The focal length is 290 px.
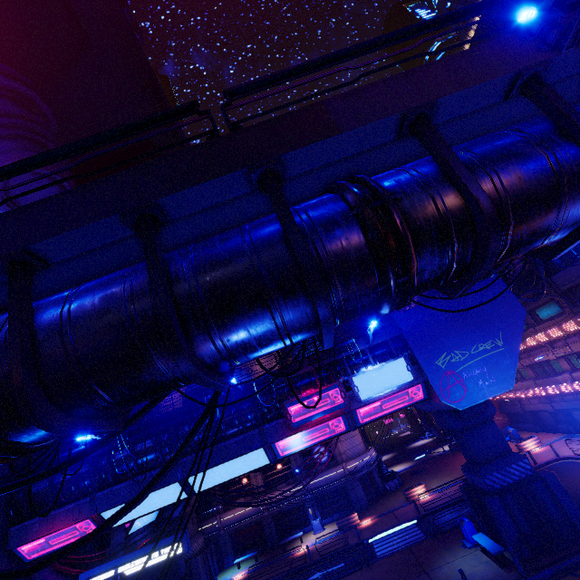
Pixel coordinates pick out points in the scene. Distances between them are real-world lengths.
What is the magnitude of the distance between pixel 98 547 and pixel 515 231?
27205 mm

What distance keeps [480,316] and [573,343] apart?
14998 mm

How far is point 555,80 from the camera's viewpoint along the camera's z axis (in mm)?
3842

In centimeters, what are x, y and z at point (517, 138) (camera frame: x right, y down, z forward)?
(275, -183, 350)

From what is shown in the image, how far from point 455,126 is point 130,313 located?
4.81m

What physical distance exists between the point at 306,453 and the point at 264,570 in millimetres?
10967

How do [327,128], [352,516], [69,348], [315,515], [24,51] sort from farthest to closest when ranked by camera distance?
[24,51] > [315,515] > [352,516] > [327,128] > [69,348]

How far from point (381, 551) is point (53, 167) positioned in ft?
128

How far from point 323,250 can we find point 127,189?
239 cm

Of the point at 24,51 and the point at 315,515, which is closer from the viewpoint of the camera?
the point at 315,515

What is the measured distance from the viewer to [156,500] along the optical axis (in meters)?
16.3

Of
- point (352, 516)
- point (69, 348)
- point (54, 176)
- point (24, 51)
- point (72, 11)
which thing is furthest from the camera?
point (72, 11)

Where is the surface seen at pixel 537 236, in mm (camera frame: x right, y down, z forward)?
(3060, -654, 3580)

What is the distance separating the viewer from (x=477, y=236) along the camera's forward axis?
10.9 feet

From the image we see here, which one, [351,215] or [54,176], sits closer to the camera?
[351,215]

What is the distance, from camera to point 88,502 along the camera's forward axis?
16.1 metres

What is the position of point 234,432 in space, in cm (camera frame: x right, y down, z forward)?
(-332, 850, 1727)

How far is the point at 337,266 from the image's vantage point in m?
3.18

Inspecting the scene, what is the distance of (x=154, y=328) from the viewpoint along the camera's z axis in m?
3.07

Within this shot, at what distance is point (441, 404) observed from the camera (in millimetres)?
16828

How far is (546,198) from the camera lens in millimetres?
3326

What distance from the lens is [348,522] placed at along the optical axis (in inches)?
1103

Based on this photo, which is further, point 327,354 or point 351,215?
point 327,354
